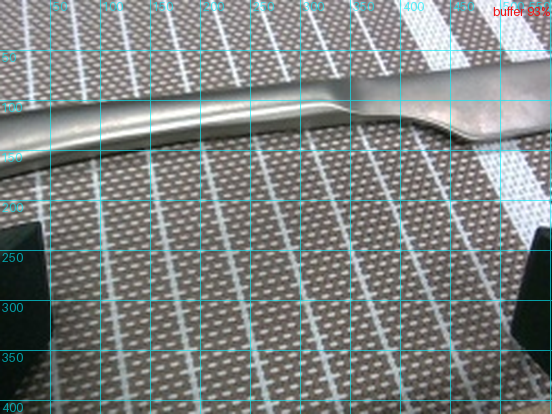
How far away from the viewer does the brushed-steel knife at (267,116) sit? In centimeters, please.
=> The distance from the camera to the brushed-steel knife at (267,116) is 11.3 centimeters.
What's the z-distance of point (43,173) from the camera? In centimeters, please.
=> The camera is separated from point (43,173) by 10.6 centimeters.
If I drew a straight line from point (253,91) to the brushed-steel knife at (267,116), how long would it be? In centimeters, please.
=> Measured in 3D, the distance from point (253,91) to the brushed-steel knife at (267,116) is 0.7 centimeters.
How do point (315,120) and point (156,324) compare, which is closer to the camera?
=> Between point (315,120) and point (156,324), the one closer to the camera is point (156,324).
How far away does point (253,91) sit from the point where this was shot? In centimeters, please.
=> The z-distance from the camera to point (253,91) is 11.4 centimeters.
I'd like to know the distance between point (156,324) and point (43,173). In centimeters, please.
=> The actual distance between point (156,324) and point (43,173) is close to 4.4 centimeters.
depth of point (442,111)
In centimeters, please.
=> Point (442,111) is at a depth of 11.8 centimeters.
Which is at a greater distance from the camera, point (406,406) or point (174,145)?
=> Between point (406,406) and point (174,145), the more distant from the lens is point (174,145).
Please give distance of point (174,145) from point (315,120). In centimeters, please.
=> The Euclidean distance from point (174,145) to point (315,120) measures 3.4 centimeters.
